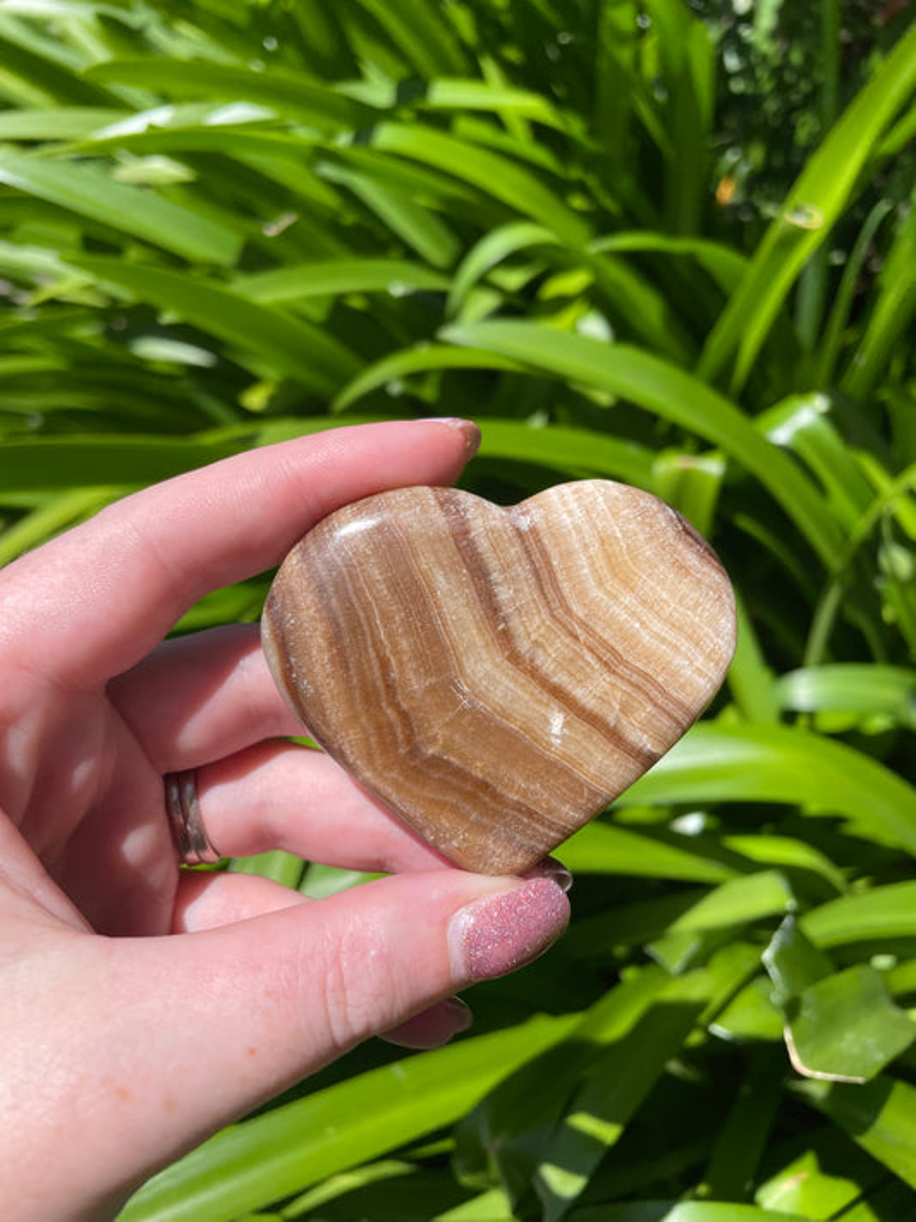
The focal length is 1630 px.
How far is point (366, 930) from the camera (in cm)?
21.2
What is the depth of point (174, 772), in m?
0.272
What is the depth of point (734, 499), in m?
0.342
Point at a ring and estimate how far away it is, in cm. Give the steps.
Position in the image: (188, 820)
Opposite edges: (174, 772), (200, 863)
Apparent size = sqrt((200 - 174)**2 + (863 - 772)**2) = 95 px
Real size ~ 1.6 cm
Depth = focal length * real size / apparent size = 1630 * 1.6 / 95 = 27.5 cm
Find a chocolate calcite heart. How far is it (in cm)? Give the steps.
Position in the image: (500, 655)
Opposite edges: (274, 672), (734, 638)
Apparent size = sqrt((734 - 274)**2 + (672 - 638)**2) = 461 px
Real size ~ 6.5 cm
Depth = focal length * real size / apparent size = 1630 * 6.5 / 461 = 23.0 cm
